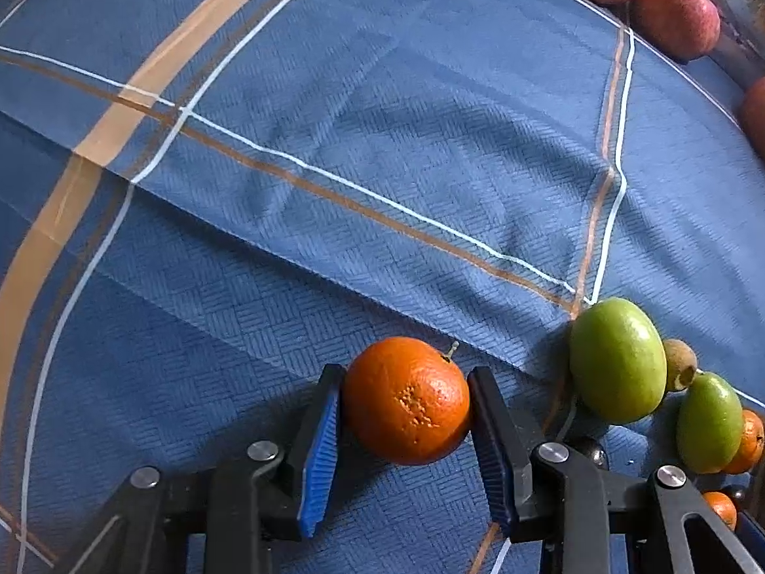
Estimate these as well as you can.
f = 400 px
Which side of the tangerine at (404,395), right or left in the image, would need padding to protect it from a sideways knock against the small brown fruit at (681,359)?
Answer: Right
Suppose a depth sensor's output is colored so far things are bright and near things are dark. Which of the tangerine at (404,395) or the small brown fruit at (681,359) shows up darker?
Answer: The tangerine
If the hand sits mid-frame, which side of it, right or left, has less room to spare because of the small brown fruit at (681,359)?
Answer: Right
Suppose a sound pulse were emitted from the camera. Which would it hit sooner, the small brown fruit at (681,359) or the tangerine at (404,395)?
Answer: The tangerine
